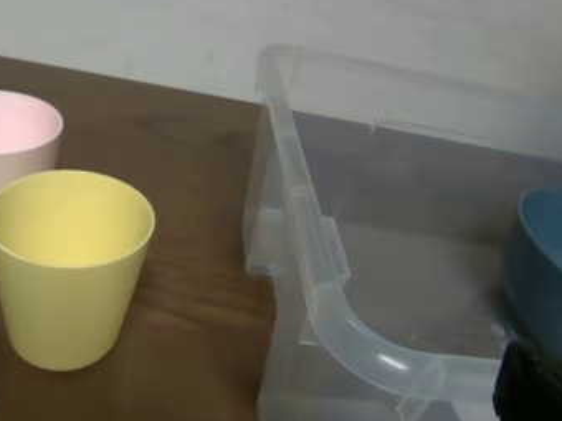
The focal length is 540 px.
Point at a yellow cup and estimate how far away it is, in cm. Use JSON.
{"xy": [70, 222], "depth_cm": 29.3}
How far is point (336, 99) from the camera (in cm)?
37.7
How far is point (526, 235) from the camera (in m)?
0.35
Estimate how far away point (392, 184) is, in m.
0.42
